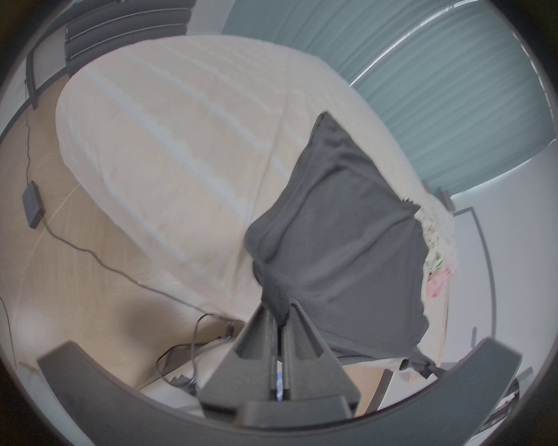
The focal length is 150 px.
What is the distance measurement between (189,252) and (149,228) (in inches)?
1.68

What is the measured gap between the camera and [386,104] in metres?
1.008

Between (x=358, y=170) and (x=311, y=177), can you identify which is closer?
(x=311, y=177)

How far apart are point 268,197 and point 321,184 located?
8.2cm

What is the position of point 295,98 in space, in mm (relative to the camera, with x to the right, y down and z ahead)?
(36, -259, 258)

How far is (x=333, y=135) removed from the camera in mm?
248

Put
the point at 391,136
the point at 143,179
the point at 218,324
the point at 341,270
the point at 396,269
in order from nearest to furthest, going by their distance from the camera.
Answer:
1. the point at 143,179
2. the point at 341,270
3. the point at 396,269
4. the point at 218,324
5. the point at 391,136

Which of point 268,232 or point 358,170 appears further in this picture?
point 358,170

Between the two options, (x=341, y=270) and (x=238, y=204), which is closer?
(x=238, y=204)

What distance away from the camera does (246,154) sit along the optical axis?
0.157m

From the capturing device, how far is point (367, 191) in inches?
9.68

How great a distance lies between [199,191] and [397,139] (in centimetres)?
189.6

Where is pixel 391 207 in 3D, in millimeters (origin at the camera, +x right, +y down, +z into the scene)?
(241, -34, 274)

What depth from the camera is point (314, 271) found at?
6.17 inches

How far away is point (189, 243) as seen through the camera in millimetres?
118

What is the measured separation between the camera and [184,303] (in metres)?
0.405

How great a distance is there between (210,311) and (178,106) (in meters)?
0.551

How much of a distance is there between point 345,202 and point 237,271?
17.3 centimetres

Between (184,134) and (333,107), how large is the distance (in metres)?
0.419

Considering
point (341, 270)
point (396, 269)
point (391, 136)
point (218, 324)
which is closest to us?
point (341, 270)

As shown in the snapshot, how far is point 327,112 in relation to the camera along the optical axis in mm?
292

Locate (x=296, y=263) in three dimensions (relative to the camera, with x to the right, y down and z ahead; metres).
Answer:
(0.019, 0.041, 0.152)

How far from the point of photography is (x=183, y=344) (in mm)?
351
